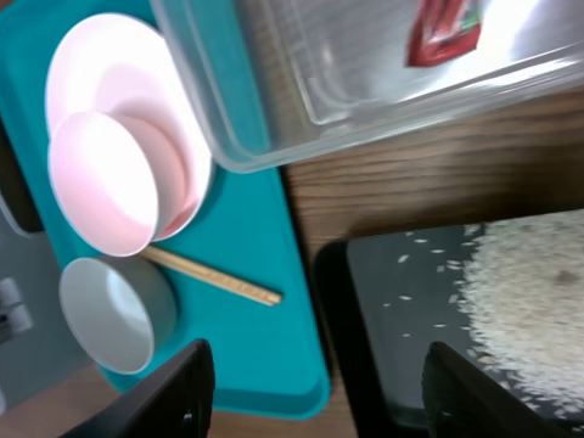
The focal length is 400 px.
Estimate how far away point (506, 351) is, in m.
0.26
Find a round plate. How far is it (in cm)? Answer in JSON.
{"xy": [113, 77], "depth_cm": 33.3}
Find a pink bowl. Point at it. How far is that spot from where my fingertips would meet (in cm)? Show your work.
Where the fingertips would meet: pixel (315, 362), depth ≈ 9.5 cm
Pink bowl: pixel (118, 177), depth ≈ 36.3 cm
Ahead = object depth - fingertip depth = 36.3 - 9.5 = 26.8 cm
Right of the fingertips ≈ -18.3 cm
Down from the fingertips ≈ -7.2 cm
Distance = √(ahead² + right² + down²) = √(26.8² + (-18.3)² + (-7.2)²) = 33.2 cm
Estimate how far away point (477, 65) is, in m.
0.23
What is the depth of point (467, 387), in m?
0.07
